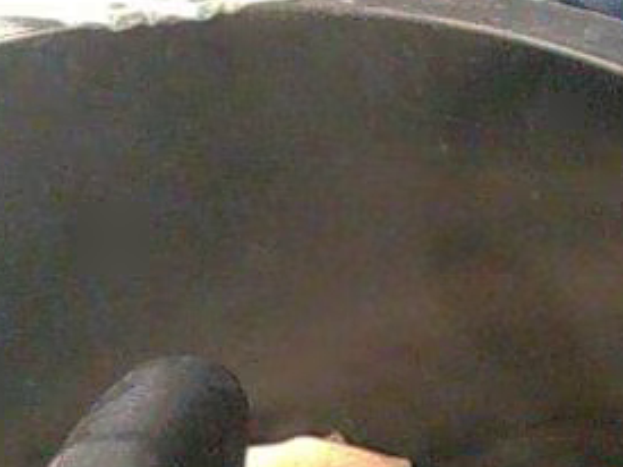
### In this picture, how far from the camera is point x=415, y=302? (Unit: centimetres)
The depth is 22 centimetres.

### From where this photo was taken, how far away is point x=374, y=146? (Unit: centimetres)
Depth: 19 centimetres.

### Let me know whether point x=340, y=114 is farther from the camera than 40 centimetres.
nope

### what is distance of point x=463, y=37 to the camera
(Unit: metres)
It's about 0.16 metres away.

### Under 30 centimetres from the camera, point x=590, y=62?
yep

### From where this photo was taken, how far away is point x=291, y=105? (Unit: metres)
It's roughly 0.19 metres from the lens.

